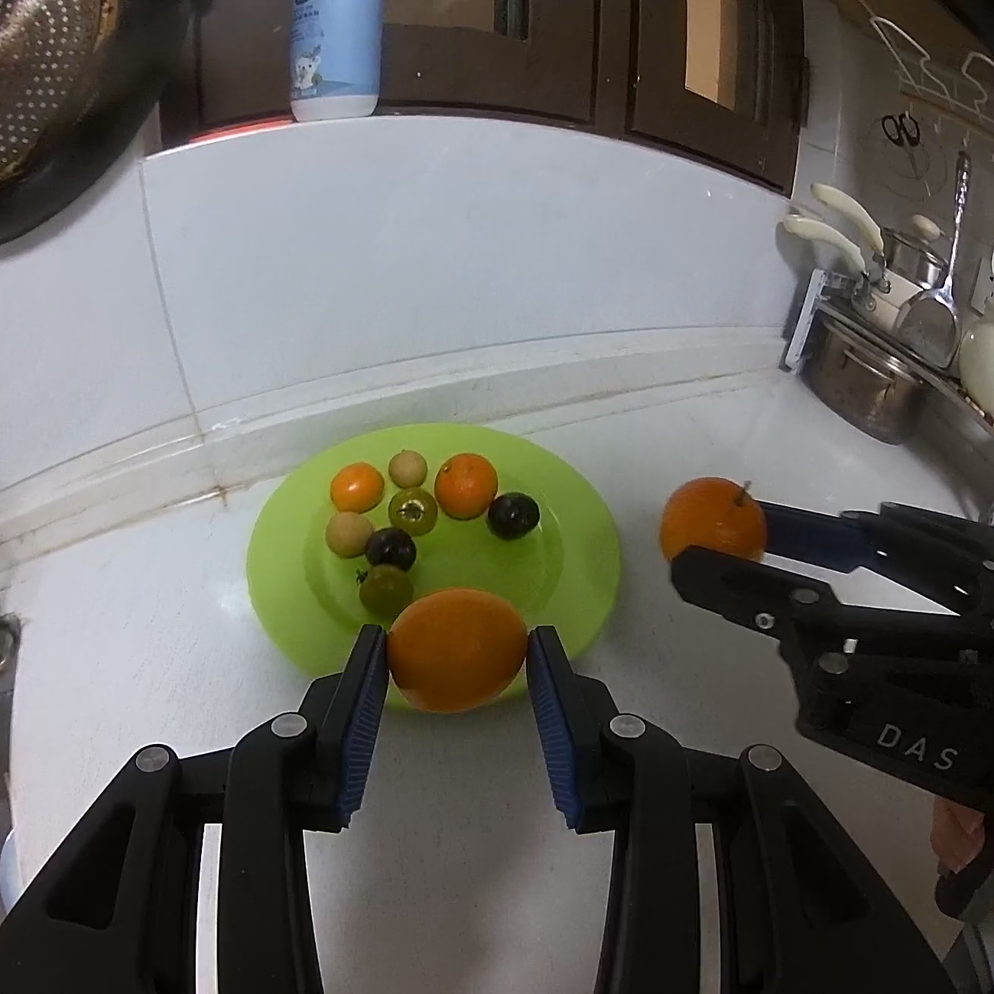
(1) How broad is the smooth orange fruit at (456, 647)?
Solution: 3.5cm
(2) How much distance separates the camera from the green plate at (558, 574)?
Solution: 26.3cm
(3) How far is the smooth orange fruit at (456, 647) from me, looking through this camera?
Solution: 10.7cm
